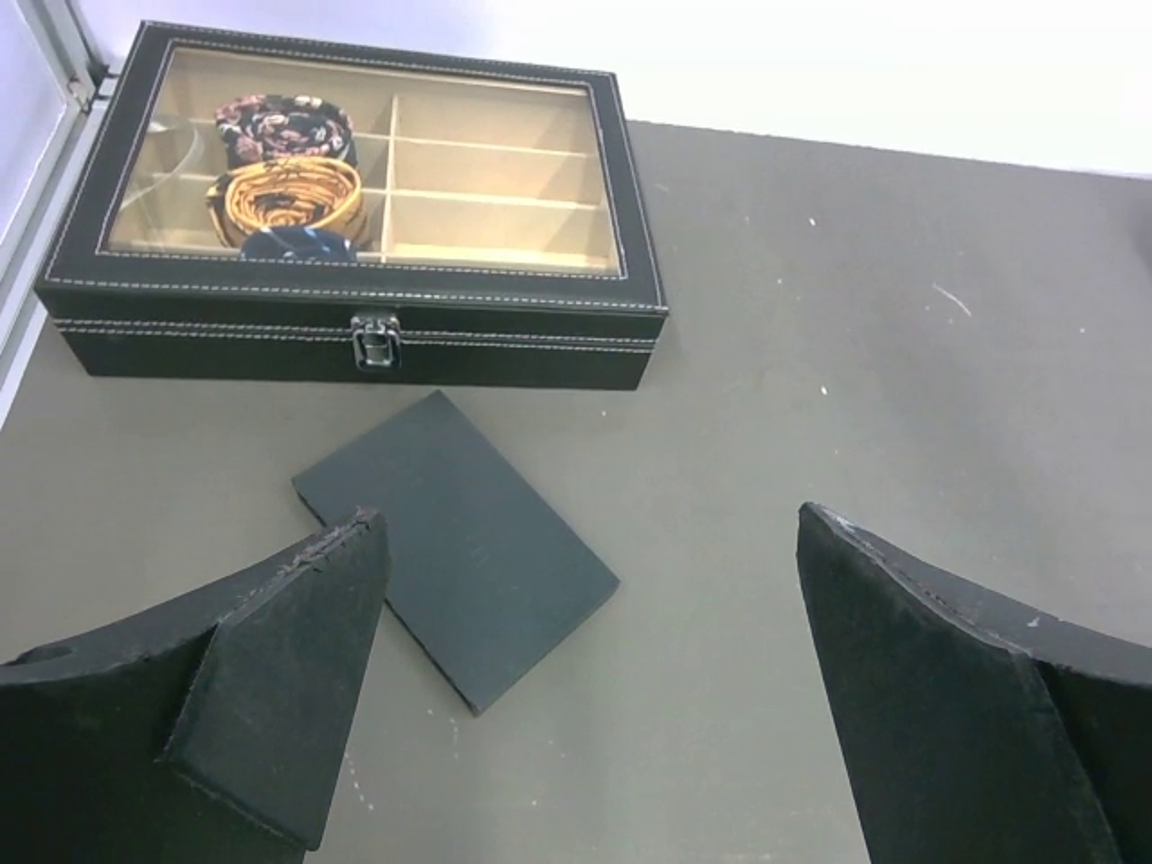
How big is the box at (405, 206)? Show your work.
Actual size ~ 33.2 cm
Edges: (75, 198), (643, 213)
Apparent size = sqrt((643 - 75)**2 + (213 - 198)**2) = 568 px
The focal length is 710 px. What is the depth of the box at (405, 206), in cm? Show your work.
Depth = focal length * actual size / apparent size = 710 * 33.2 / 568 = 41.5 cm
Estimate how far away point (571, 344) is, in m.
0.431
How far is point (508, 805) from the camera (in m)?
0.334
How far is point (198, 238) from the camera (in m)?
0.412
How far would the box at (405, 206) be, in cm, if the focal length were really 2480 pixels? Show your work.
Depth = focal length * actual size / apparent size = 2480 * 33.2 / 568 = 145.0 cm
